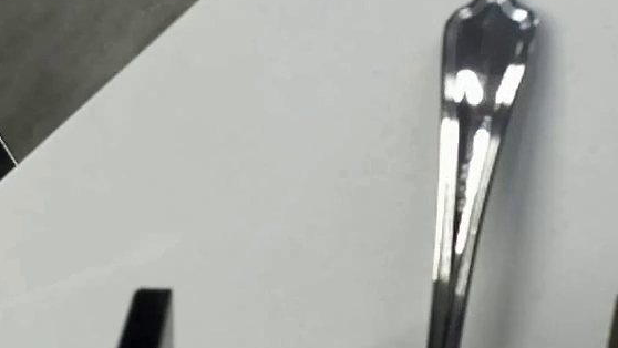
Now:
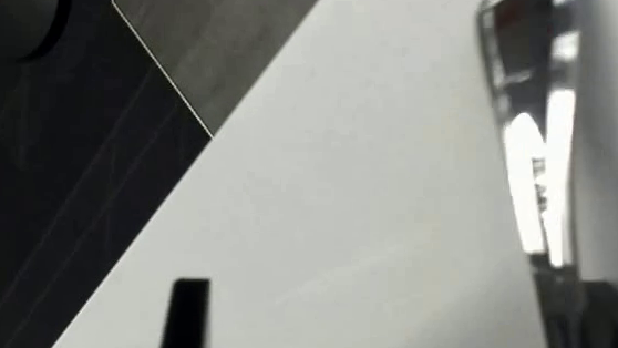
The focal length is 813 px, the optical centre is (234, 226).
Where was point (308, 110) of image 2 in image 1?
[178, 101]
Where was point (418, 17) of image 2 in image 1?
[289, 33]
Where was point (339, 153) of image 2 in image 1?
[203, 143]
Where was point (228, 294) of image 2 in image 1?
[75, 265]
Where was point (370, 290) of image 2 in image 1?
[218, 269]
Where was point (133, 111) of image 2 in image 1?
out of view
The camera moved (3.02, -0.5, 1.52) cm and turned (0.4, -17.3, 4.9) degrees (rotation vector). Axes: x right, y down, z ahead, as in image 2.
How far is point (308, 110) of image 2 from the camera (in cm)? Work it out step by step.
Same point in image 1: (178, 101)
Lens distortion: small
With the camera's turn undone = (178, 101) rotated by (-0.4, 17.3, -4.9) degrees = (416, 99)
Disparity in x = 416 − 308 = 108 px
Pixels from centre = 416 − 234 = 182 px
Depth = (focal length × move right − pixels from centre × move ahead) / disparity = (813 × 3.02 − 182 × 1.52) / 108 = (2455.26 − 276.64) / 108 = 2178.62 / 108 = 20.2 cm
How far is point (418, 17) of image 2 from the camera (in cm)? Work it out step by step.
Same point in image 1: (289, 33)
Lens distortion: small
With the camera's turn undone = (289, 33) rotated by (-0.4, 17.3, -4.9) degrees = (530, 11)
Disparity in x = 530 − 418 = 112 px
Pixels from centre = 530 − 234 = 296 px
Depth = (focal length × move right − pixels from centre × move ahead) / disparity = (813 × 3.02 − 296 × 1.52) / 112 = (2455.26 − 449.92) / 112 = 2005.34 / 112 = 17.9 cm
